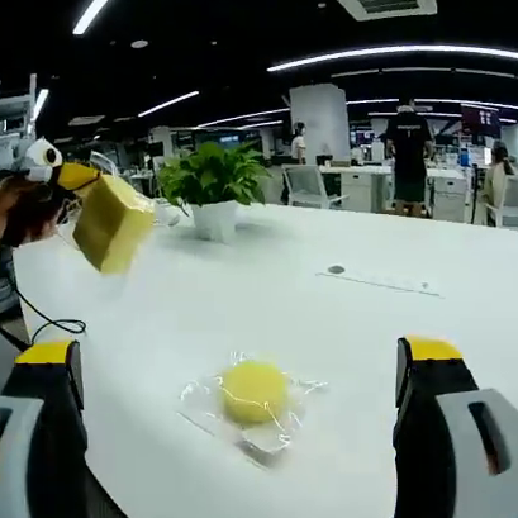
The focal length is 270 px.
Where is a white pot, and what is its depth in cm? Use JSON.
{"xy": [215, 221], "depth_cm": 84.7}
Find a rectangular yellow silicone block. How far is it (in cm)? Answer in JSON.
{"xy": [117, 217], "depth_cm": 22.1}
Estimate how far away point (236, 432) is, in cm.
22.7
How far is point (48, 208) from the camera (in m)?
0.279
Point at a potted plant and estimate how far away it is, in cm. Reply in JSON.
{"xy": [213, 179], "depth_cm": 78.7}
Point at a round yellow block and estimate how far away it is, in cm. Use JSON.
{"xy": [255, 388], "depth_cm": 25.0}
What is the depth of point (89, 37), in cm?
224.4
